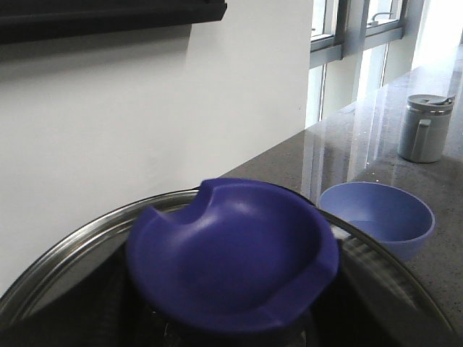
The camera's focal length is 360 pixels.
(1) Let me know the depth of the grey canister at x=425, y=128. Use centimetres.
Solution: 70 centimetres
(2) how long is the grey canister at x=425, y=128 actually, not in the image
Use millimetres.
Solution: 144 millimetres
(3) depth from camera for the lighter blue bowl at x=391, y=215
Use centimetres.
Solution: 54 centimetres
